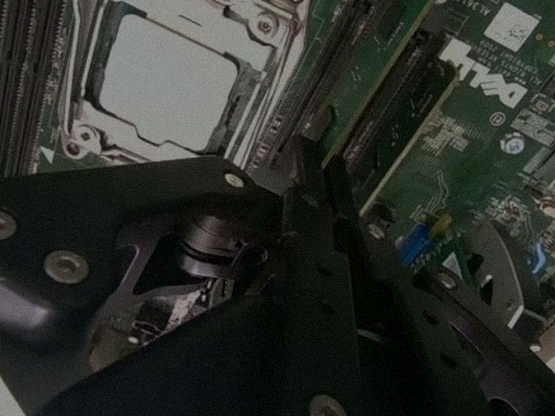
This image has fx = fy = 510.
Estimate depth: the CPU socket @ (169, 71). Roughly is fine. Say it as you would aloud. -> Eighteen centimetres.
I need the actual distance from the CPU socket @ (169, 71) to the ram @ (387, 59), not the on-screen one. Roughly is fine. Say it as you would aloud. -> Eight centimetres.
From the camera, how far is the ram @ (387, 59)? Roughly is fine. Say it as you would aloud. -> Fifteen centimetres.
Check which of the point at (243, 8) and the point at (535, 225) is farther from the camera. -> The point at (535, 225).
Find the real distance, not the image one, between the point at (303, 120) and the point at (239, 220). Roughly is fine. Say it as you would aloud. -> Eight centimetres.
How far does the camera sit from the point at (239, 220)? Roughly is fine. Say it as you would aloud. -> Eleven centimetres.
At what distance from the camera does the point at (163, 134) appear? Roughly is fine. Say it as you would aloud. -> Nineteen centimetres.
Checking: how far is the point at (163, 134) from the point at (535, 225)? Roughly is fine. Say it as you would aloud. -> Fifteen centimetres.
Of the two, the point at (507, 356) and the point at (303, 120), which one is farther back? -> The point at (303, 120).
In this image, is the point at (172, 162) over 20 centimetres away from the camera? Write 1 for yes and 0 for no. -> 0
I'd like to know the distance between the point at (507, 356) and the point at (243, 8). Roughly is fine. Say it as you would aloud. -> Thirteen centimetres.
